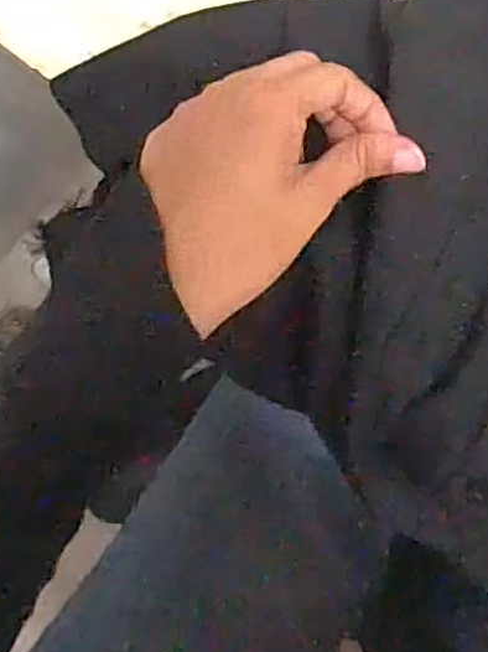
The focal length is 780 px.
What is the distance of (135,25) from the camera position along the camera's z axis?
15.03 inches

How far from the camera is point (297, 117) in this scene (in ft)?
0.927

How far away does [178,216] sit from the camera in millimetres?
279

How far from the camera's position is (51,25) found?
383mm

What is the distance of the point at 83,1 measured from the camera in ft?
1.258

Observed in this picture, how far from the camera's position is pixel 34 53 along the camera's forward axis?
0.384 m

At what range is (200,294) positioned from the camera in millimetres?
284

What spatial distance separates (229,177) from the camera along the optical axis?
10.88 inches

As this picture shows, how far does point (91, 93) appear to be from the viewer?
384 mm
